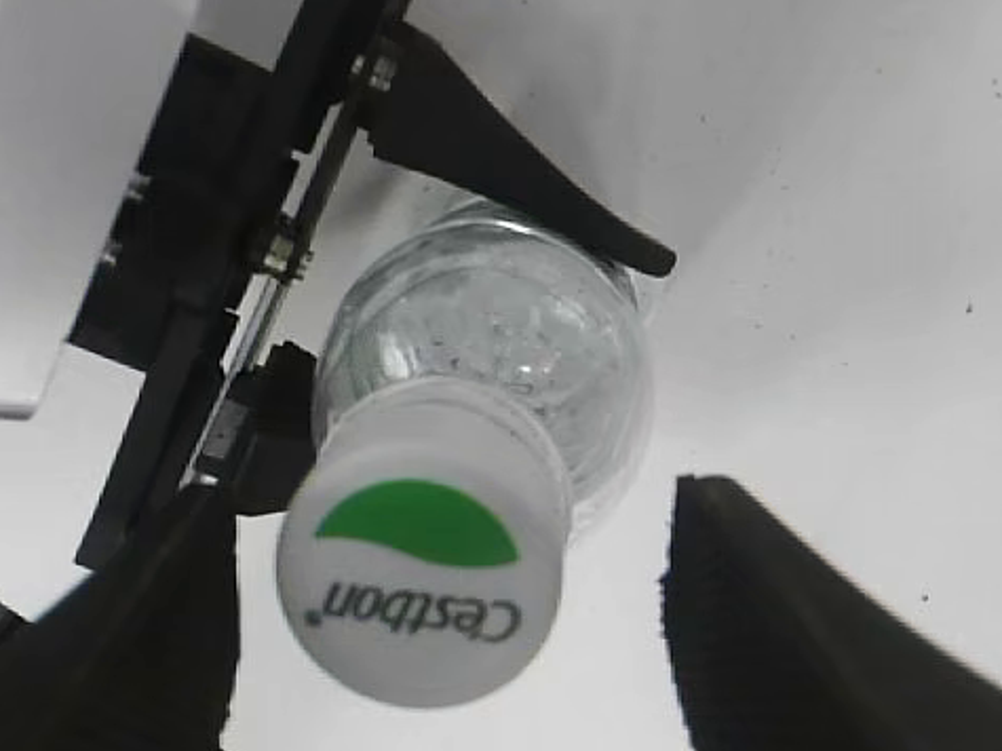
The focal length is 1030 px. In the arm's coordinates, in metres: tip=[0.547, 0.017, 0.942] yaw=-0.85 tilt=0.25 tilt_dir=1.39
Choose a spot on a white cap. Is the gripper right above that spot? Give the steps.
White cap: at (420, 570)
Where the gripper would land: (455, 557)
Offset right in the picture ≈ -0.002 m
Offset up in the picture ≈ 0.004 m
Picture right, in the arm's axes = (cos(yaw), sin(yaw)) = (cos(-0.85), sin(-0.85)) = (0.660, -0.751)
Picture up, in the arm's axes = (-sin(yaw), cos(yaw)) = (0.751, 0.660)
Move = offset right · picture right + offset up · picture up = -0.002 · (0.660, -0.751) + 0.004 · (0.751, 0.660) = (0.002, 0.004) m
Target = tip + move = (0.547, 0.017) + (0.002, 0.004) = (0.549, 0.021) m
Length of the move = √(0.002² + 0.004²) = 0.004 m
Lined up (within 0.02 m)? 0.004 < 0.02, so yes
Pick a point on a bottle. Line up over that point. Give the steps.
Bottle: at (515, 325)
Where the gripper would land: (455, 557)
Offset right in the picture ≈ 0.002 m
Offset up in the picture ≈ 0.016 m
Picture right, in the arm's axes = (cos(yaw), sin(yaw)) = (cos(-0.85), sin(-0.85)) = (0.660, -0.751)
Picture up, in the arm's axes = (-sin(yaw), cos(yaw)) = (0.751, 0.660)
Move = offset right · picture right + offset up · picture up = 0.002 · (0.660, -0.751) + 0.016 · (0.751, 0.660) = (0.013, 0.009) m
Target = tip + move = (0.547, 0.017) + (0.013, 0.009) = (0.560, 0.026) m
Length of the move = √(0.013² + 0.009²) = 0.016 m
Lined up already (within 0.02 m)? 0.016 < 0.02, so yes
